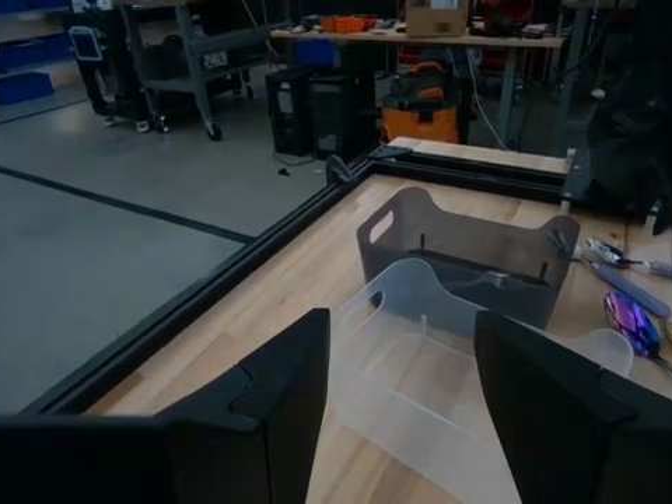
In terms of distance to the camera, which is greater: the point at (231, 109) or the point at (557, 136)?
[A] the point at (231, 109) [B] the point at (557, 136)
A
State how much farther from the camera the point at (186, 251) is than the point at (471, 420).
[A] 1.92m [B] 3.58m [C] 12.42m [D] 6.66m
A
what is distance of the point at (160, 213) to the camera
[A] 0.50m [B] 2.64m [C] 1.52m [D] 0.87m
B
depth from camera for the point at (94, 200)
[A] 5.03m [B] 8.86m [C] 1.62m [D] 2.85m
D
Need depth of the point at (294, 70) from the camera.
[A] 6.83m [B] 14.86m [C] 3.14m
C
